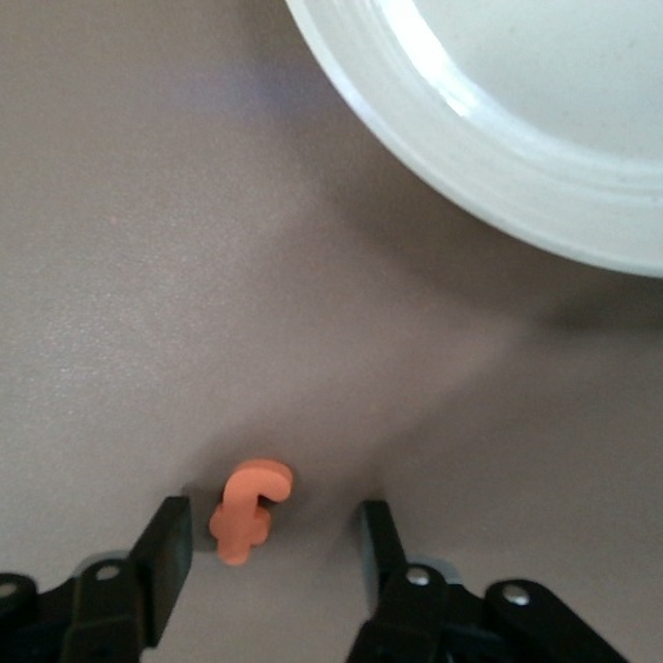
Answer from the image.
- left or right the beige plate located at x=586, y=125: Right.
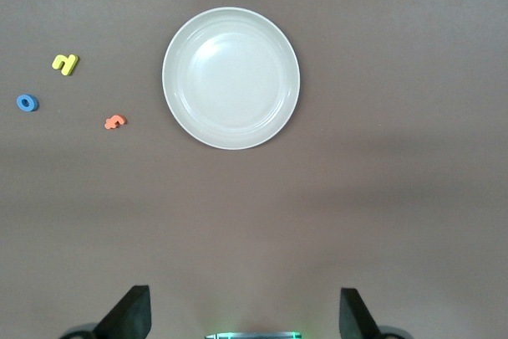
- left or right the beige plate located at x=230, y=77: Left.
